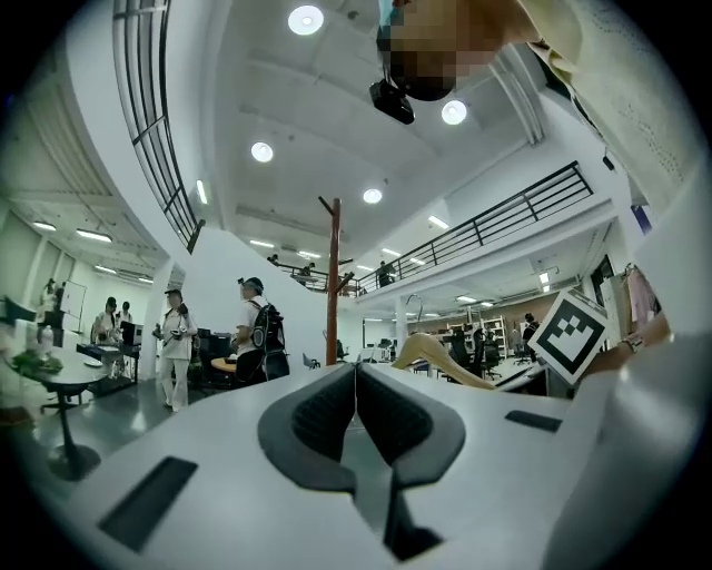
Quick one: depth of the point at (200,308)? (in metres) Leave out the unit.
3.13

Point to a stand, then give the depth in metres.
(332,291), 0.60 meters

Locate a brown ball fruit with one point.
Not in the image.

